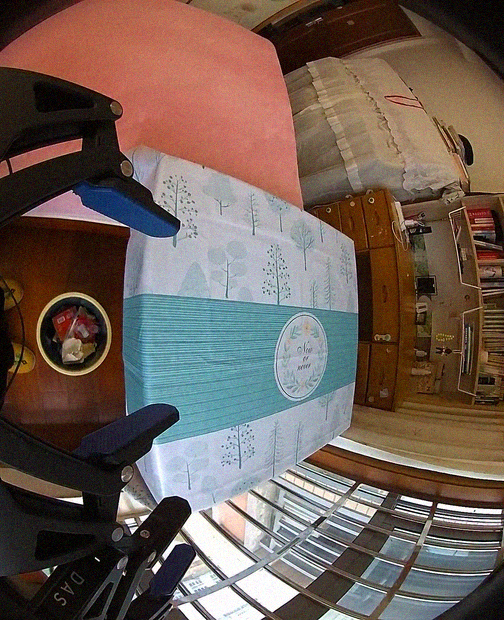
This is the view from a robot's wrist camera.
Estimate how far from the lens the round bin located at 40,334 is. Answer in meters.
0.511
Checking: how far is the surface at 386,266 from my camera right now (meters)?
1.033
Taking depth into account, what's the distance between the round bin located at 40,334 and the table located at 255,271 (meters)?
0.615
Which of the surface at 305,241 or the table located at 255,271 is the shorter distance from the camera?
table located at 255,271
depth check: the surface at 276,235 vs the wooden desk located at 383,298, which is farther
wooden desk located at 383,298
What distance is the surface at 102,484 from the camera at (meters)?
0.056
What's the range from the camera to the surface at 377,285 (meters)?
1.081
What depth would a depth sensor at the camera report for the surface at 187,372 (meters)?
0.361
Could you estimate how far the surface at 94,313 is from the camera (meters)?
0.724
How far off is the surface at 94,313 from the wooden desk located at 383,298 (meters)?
1.283
